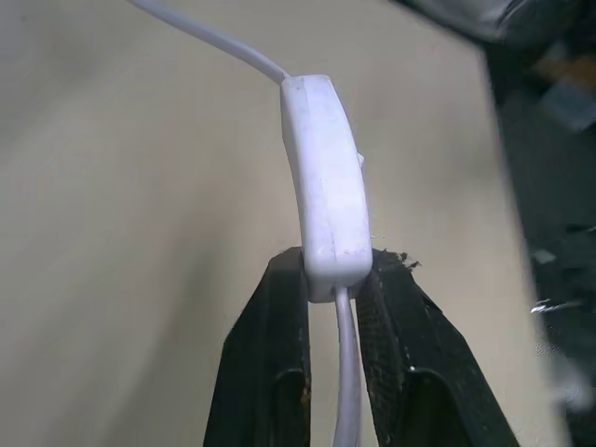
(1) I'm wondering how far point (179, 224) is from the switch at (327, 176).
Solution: 11.2 cm
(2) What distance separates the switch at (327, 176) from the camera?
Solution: 8.4 cm
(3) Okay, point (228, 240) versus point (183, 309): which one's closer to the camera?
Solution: Point (183, 309)
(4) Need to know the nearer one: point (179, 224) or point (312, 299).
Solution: Point (312, 299)
